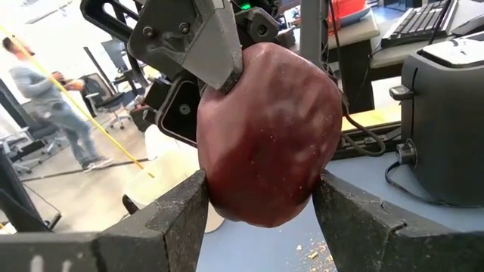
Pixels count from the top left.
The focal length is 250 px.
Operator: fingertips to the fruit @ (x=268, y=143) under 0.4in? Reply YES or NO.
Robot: NO.
